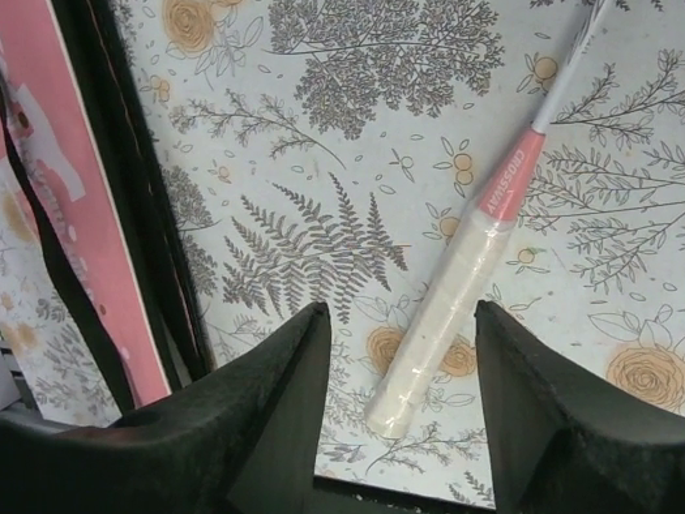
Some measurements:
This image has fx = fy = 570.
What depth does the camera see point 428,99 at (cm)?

28.0 cm

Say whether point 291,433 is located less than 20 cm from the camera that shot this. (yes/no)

yes

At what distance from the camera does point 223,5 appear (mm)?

323 mm

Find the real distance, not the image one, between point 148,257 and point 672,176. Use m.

0.337 m

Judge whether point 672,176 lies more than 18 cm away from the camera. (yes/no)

yes

